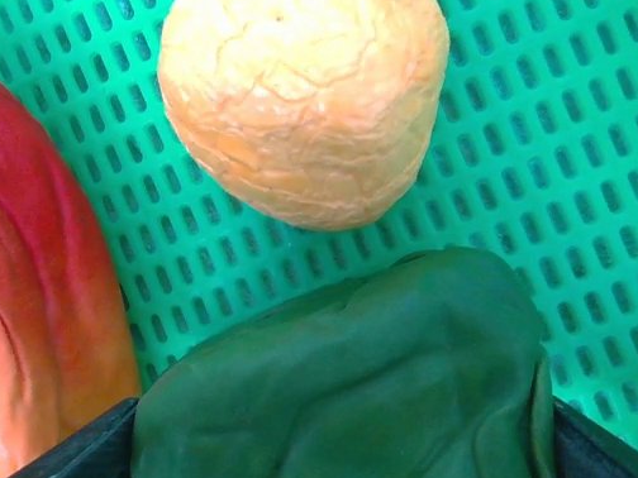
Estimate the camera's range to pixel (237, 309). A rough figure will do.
13 cm

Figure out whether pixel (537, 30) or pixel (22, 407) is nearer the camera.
pixel (22, 407)

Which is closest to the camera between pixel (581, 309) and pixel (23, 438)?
pixel (23, 438)

